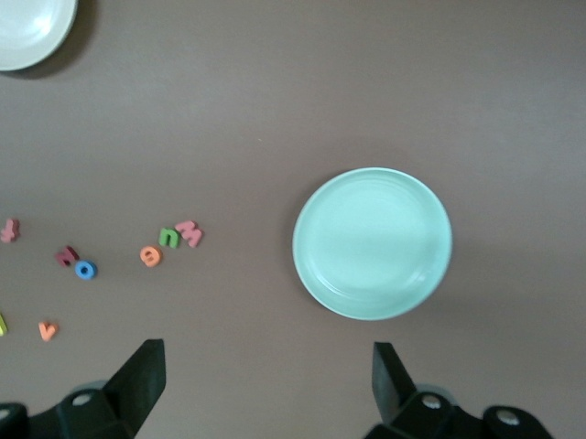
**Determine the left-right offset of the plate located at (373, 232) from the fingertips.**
Seen from the wrist camera, the plate located at (373, 232) is offset from the fingertips by 11.5 centimeters right.

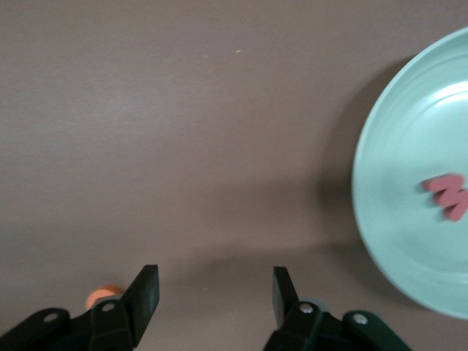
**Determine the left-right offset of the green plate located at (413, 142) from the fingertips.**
Seen from the wrist camera, the green plate located at (413, 142) is offset from the fingertips by 14.0 centimeters right.

